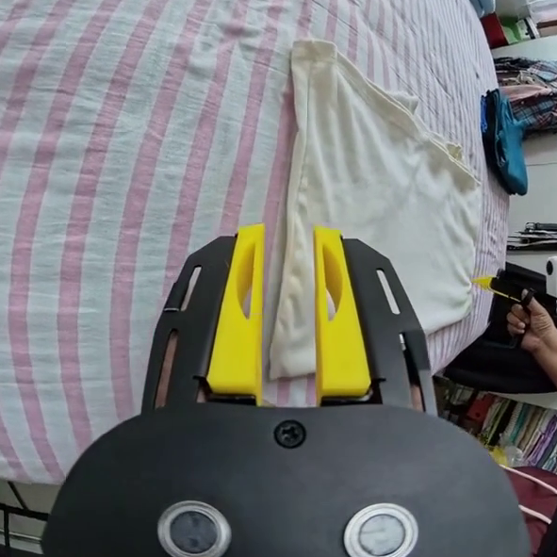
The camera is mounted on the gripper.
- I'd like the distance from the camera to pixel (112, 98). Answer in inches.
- Close to 5.1 inches.
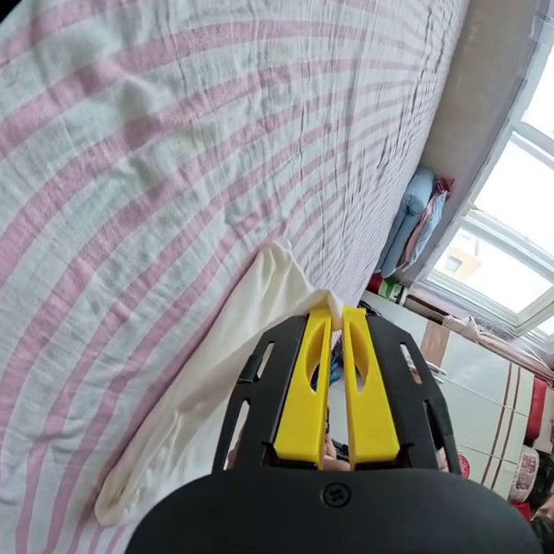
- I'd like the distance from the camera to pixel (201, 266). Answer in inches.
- Close to 6.7 inches.
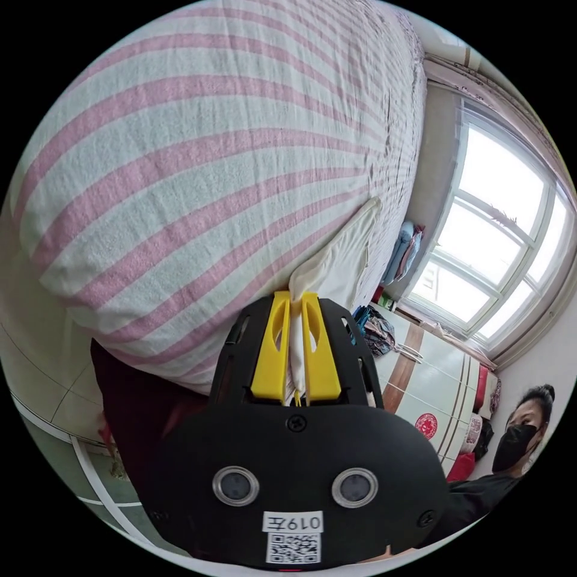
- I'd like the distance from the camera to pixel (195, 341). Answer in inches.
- Close to 4.4 inches.
